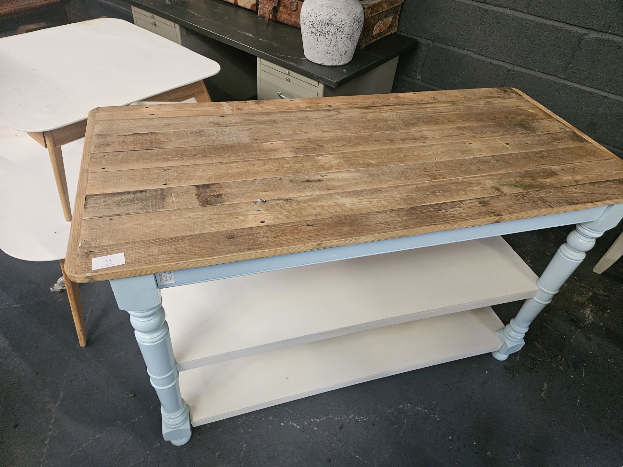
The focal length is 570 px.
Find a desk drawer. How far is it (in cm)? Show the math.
Pixel: (282, 88)
Edges: (258, 84), (317, 93)
Apparent size = √((317 - 258)² + (93 - 84)²) = 60 px
Physical size ≈ 34.4 cm
Distance from the camera = focal length · physical size / apparent size = 570 · 34.4 / 60 = 326.8 cm
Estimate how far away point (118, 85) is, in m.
2.47
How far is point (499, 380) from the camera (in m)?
2.60
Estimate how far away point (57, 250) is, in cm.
218.9
